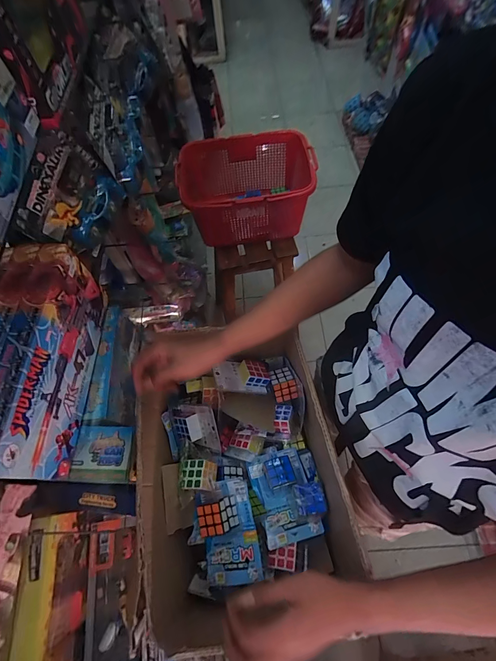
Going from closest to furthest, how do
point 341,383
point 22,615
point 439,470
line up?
point 439,470 < point 341,383 < point 22,615

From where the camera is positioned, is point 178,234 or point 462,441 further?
point 178,234

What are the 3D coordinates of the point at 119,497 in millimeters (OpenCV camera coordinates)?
(-290, 376, 732)

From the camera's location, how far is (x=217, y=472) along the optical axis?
0.642 meters

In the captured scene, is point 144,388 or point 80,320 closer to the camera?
point 144,388

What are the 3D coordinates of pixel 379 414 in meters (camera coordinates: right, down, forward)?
(0.162, 0.104, 0.401)

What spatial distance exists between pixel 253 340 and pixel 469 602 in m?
0.400

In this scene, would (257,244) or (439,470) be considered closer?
(439,470)

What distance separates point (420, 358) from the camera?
30.8cm

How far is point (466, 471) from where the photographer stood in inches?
13.16

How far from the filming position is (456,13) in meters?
1.137

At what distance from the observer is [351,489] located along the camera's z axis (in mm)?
743

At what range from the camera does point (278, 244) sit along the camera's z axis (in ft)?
3.537

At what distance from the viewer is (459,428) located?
28.8cm

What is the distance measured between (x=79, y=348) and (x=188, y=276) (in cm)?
99.7

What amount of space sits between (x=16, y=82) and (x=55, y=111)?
2.27 inches

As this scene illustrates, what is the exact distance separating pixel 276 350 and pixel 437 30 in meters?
1.589

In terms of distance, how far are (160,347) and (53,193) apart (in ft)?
1.324

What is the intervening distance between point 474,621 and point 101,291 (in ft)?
2.653

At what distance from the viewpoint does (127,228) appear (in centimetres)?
107.0

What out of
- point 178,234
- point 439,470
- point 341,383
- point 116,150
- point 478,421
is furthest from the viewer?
point 178,234

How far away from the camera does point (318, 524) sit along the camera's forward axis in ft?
2.051

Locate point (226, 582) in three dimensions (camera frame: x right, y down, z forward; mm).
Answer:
(-37, 442, 571)
